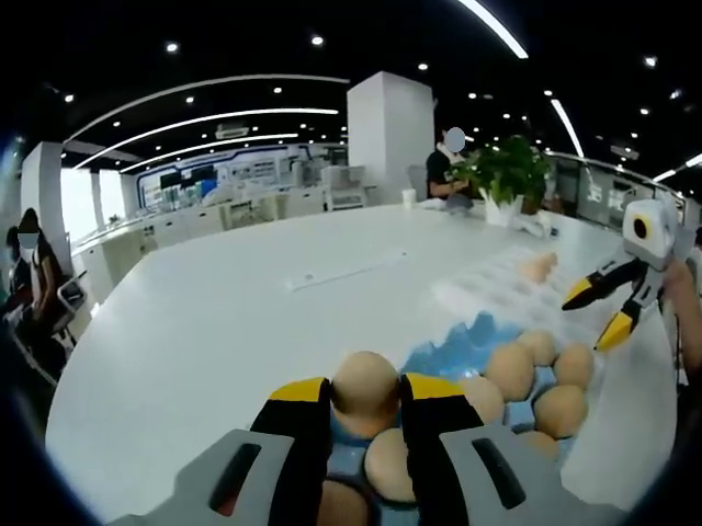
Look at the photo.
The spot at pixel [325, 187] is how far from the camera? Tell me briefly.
The depth of the spot at pixel [325, 187] is 2.627 meters.
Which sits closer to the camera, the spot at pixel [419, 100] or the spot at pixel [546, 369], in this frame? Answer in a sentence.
Comparing the spot at pixel [419, 100] with the spot at pixel [546, 369], the nearer to the camera is the spot at pixel [546, 369].
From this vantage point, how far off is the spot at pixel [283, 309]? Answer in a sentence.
The spot at pixel [283, 309] lies at roughly 0.288 meters from the camera.
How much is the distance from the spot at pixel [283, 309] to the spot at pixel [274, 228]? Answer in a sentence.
The distance from the spot at pixel [283, 309] to the spot at pixel [274, 228] is 0.523 meters.
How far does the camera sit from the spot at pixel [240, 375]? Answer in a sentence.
Seen from the camera, the spot at pixel [240, 375] lies at a depth of 0.182 meters.
